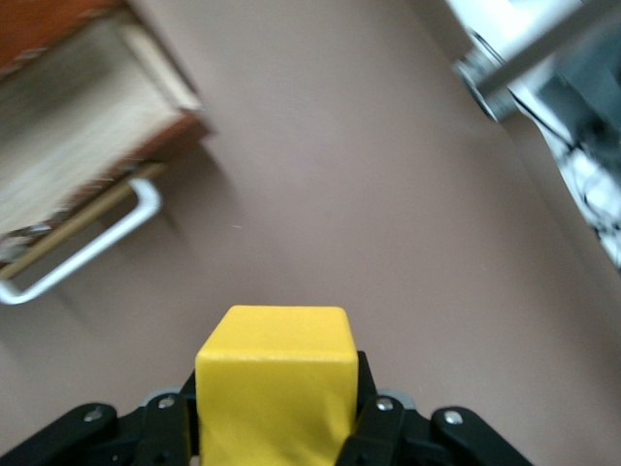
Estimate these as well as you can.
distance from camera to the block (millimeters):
114
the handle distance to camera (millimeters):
348
